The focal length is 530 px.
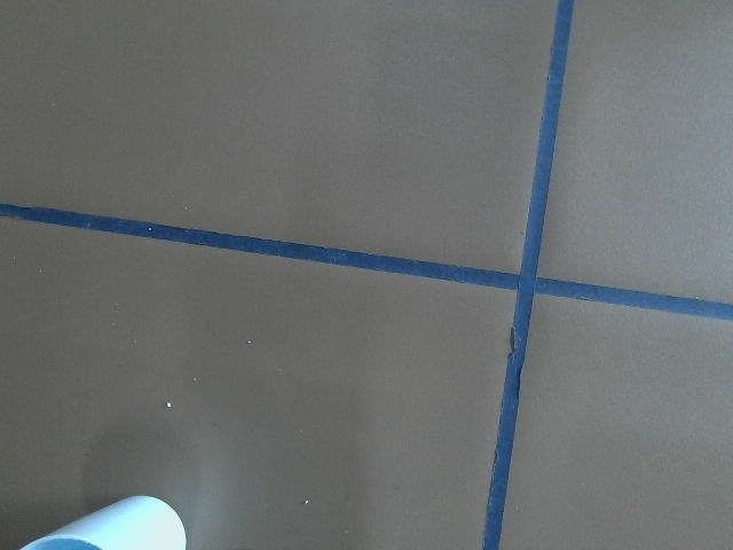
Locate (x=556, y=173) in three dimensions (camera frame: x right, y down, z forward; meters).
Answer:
(0.119, -0.063, 0.335)

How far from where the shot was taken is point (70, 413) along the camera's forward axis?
1.126 ft

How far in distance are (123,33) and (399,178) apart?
0.208m

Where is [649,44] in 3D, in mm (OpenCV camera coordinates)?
(179, -146, 336)

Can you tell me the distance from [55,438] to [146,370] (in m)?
0.074

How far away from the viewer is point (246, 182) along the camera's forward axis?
0.344 meters

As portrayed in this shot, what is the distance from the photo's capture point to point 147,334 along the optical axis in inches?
13.51

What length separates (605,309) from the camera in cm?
33.0

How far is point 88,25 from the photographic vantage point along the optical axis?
353mm

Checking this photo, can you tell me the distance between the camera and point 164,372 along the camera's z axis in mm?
341

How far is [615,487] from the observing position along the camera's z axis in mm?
326

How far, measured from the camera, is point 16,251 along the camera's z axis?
349mm

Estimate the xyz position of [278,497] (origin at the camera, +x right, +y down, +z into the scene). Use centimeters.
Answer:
(-5.6, 14.2, 33.5)

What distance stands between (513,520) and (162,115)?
0.343 m

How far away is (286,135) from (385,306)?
12.8 cm

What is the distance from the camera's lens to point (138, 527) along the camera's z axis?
297 mm

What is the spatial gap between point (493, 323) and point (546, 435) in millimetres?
77

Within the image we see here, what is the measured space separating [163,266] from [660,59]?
1.131 feet
